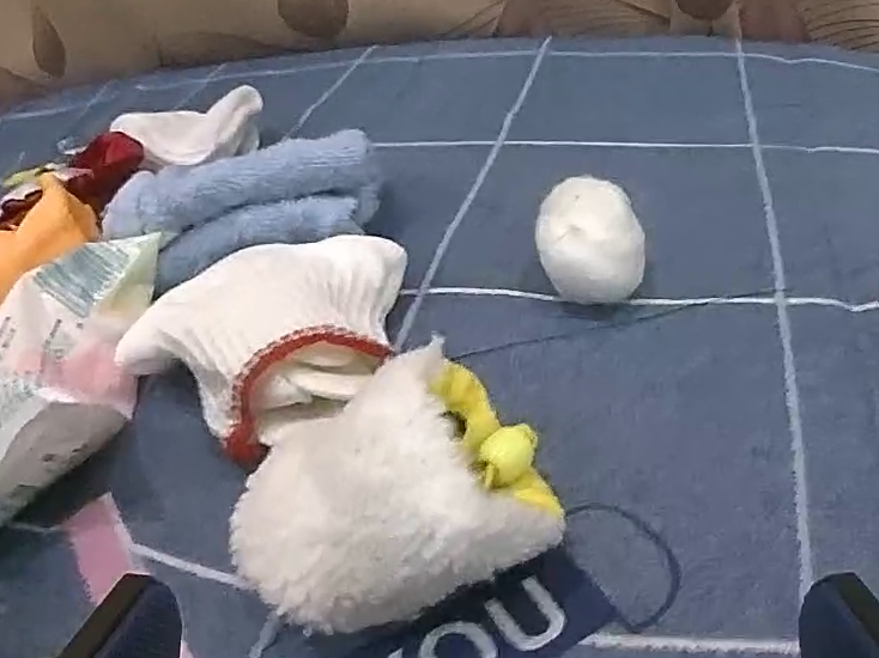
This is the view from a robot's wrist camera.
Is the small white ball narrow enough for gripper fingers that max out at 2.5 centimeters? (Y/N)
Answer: N
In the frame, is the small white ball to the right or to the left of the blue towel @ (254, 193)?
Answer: right
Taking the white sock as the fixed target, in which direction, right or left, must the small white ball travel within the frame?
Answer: left
